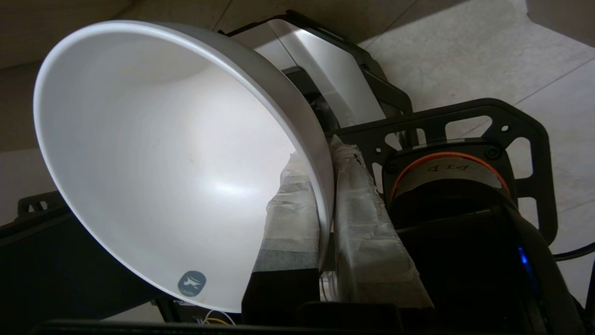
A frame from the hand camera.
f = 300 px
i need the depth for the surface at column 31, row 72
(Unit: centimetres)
93.4 cm.
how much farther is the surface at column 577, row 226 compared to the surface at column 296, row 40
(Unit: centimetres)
27.5 cm.
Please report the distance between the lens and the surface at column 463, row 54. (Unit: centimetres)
67.3 cm.
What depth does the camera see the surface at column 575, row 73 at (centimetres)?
63.0 cm.
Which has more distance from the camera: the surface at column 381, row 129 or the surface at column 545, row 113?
The surface at column 545, row 113.
